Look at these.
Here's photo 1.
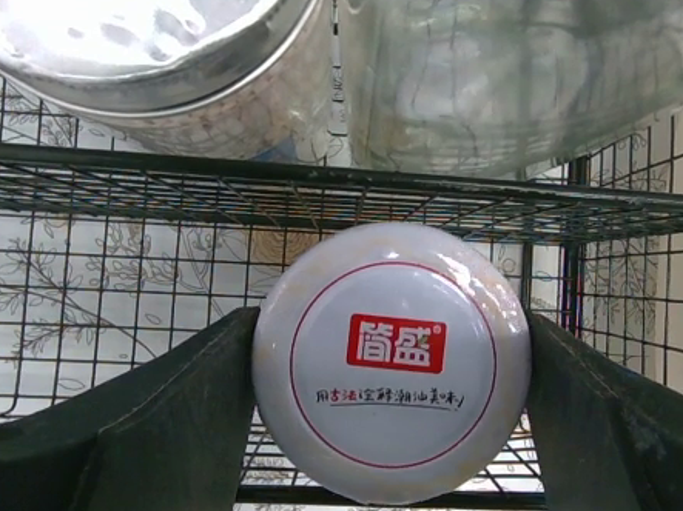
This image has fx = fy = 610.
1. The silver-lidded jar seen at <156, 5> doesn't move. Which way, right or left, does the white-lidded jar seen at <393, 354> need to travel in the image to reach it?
left
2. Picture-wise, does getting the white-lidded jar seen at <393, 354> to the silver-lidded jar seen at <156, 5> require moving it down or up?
up
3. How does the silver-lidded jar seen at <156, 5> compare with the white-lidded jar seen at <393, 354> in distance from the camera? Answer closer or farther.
closer
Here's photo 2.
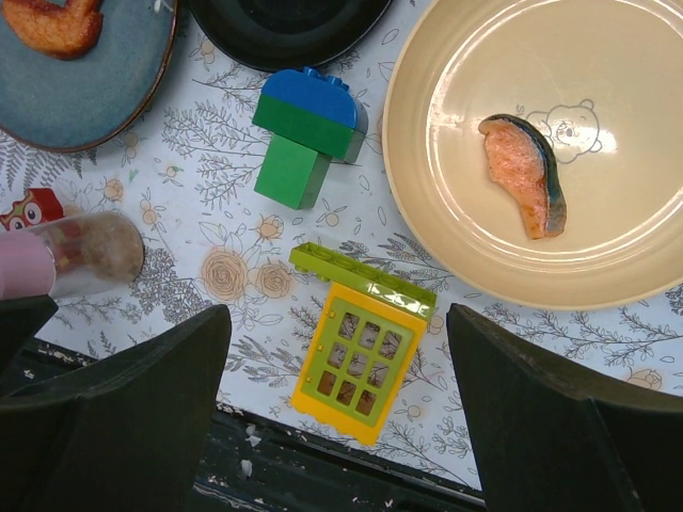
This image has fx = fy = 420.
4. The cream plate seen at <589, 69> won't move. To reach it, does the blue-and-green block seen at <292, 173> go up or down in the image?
up
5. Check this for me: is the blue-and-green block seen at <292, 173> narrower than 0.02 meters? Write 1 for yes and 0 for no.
0
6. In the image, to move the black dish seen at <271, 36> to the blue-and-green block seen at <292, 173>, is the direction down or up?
down
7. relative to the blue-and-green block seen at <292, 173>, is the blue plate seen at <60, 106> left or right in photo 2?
left
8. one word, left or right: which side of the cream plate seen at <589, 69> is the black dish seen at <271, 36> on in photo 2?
left
